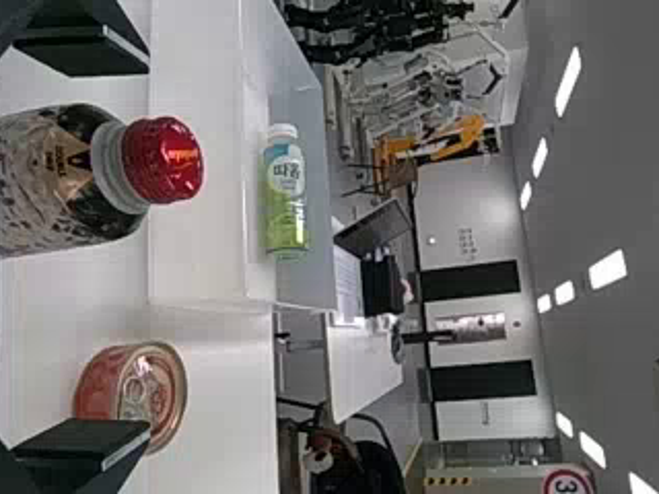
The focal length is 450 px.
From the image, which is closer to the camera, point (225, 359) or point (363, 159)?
point (225, 359)

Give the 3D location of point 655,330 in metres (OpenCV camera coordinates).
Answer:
(2.850, 0.732, 3.636)

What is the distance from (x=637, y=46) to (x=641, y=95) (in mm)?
402

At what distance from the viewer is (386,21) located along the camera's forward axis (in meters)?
3.03

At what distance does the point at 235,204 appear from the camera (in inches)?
13.63

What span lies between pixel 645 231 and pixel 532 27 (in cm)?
395.9

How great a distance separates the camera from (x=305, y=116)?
2.165 ft

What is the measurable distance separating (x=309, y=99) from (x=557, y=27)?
19.288ft

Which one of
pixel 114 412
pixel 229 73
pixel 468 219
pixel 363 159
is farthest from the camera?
pixel 468 219

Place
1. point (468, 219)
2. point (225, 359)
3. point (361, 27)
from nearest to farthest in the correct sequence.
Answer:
point (225, 359) < point (361, 27) < point (468, 219)

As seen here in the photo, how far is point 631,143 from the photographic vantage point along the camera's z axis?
3686mm

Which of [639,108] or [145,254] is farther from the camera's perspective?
[639,108]

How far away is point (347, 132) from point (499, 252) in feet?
10.65

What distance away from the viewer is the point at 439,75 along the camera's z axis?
415.2 cm

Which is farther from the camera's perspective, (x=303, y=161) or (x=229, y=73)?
(x=303, y=161)

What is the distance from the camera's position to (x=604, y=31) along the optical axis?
395.1cm

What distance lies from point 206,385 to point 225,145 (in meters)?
0.23

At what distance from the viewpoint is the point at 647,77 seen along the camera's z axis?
3.27 m

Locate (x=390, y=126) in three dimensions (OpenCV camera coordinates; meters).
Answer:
(0.746, -1.468, 5.390)

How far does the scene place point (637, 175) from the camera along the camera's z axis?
3.64 m

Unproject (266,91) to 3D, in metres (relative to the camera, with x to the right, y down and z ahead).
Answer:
(-0.089, -0.225, 0.653)

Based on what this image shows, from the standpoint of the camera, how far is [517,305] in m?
6.78

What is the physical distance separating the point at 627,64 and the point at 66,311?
4.55 metres
